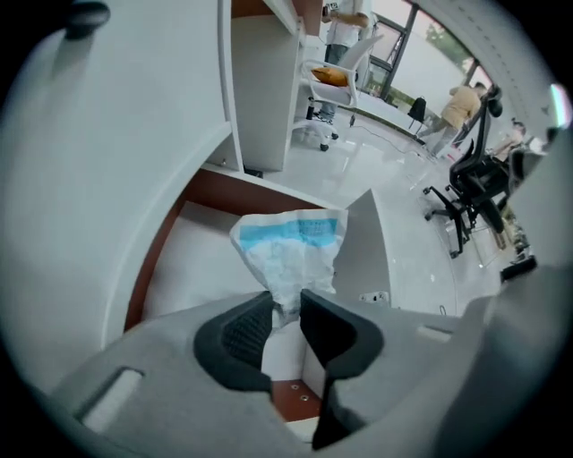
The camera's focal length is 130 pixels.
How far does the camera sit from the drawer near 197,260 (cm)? 19.8 cm
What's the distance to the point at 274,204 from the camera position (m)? 0.214 m
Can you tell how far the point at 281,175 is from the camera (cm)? 75.4 cm
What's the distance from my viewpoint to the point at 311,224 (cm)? 11.7 cm
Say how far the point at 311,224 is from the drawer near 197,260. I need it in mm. 197 mm
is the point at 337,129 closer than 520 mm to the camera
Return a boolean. false
